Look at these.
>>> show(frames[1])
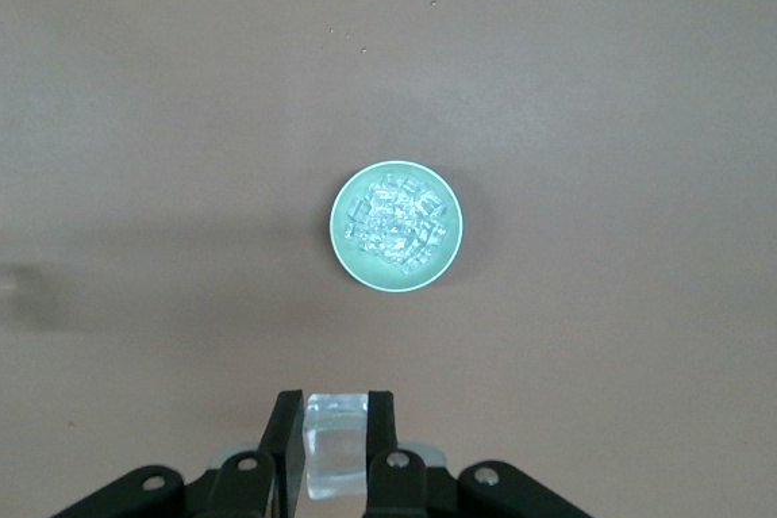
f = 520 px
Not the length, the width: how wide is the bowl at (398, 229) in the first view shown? 13.8 cm
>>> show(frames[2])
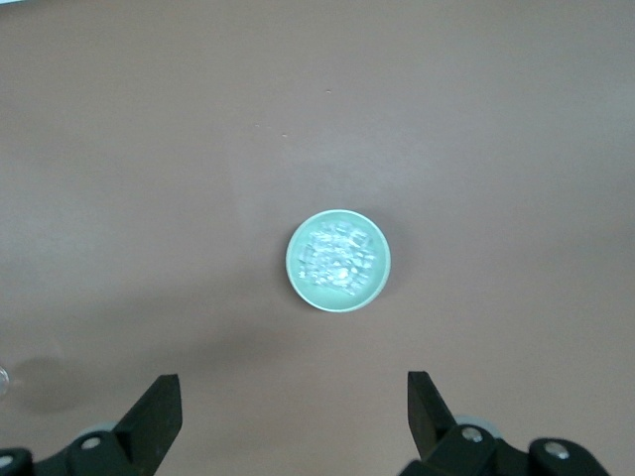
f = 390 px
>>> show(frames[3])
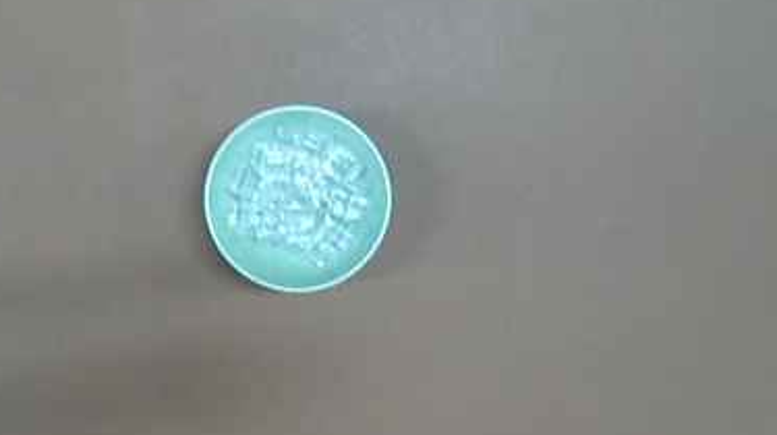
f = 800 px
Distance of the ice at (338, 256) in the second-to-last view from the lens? 53.1 cm
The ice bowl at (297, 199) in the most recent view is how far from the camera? 60.7 cm
